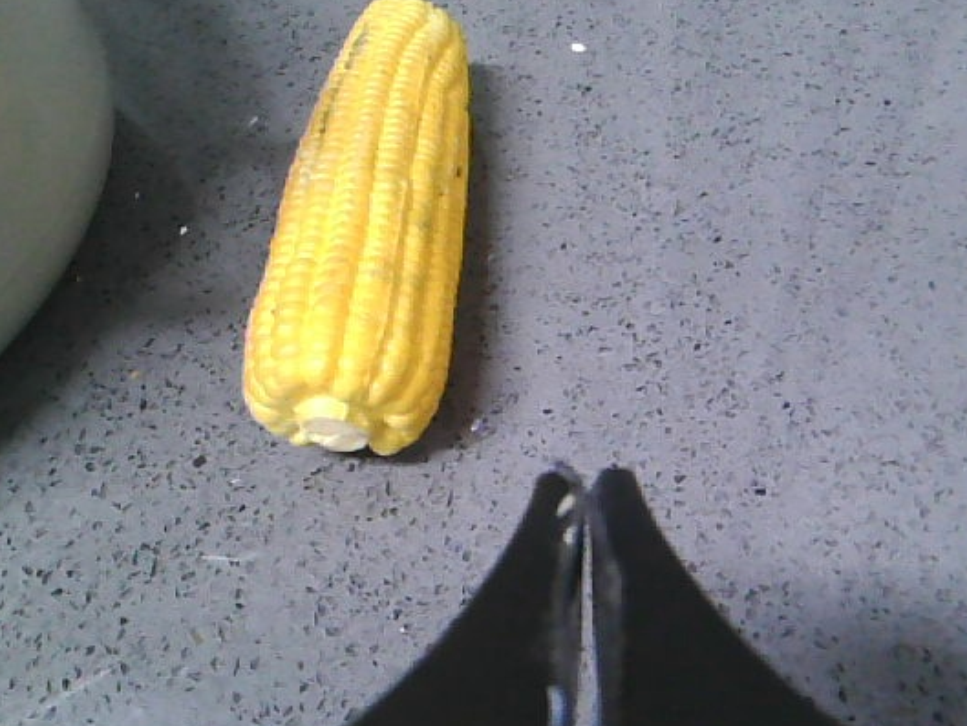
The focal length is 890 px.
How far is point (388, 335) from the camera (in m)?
0.21
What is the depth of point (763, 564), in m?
0.22
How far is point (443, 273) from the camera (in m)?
0.24
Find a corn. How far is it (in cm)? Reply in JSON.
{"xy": [348, 339], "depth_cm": 21.0}
